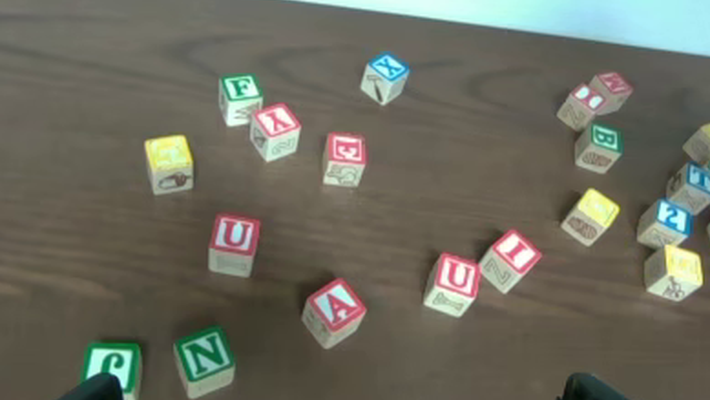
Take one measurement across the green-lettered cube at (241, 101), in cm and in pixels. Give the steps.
Actual size ≈ 4.1 cm
Edges: (241, 75), (241, 125)
Size in the image = 125 − 75 = 50 px
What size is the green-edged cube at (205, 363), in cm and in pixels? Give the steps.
Actual size ≈ 3.4 cm
Edges: (194, 335), (215, 388)
Size in the image = √((215 − 194)² + (388 − 335)²) = 57 px
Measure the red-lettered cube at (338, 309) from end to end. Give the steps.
Actual size ≈ 3.9 cm
Edges: (310, 332), (354, 296)
Size in the image = √((354 − 310)² + (332 − 296)²) = 57 px
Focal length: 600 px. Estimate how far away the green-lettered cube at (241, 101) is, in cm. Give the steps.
Depth = focal length × actual size ÷ size in the image = 600 × 4.1 ÷ 50 = 49.2 cm
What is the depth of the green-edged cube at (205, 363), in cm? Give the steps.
Depth = focal length × actual size ÷ size in the image = 600 × 3.4 ÷ 57 = 35.8 cm
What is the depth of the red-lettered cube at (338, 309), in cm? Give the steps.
Depth = focal length × actual size ÷ size in the image = 600 × 3.9 ÷ 57 = 41.1 cm
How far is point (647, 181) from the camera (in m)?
0.56
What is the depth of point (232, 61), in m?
0.56
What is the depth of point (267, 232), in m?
0.45
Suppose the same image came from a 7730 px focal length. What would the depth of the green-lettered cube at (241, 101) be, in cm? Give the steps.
Depth = focal length × actual size ÷ size in the image = 7730 × 4.1 ÷ 50 = 633.9 cm
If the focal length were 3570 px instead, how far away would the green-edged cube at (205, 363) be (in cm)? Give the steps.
Depth = focal length × actual size ÷ size in the image = 3570 × 3.4 ÷ 57 = 212.9 cm
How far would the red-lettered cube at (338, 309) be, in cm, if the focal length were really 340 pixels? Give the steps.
Depth = focal length × actual size ÷ size in the image = 340 × 3.9 ÷ 57 = 23.3 cm
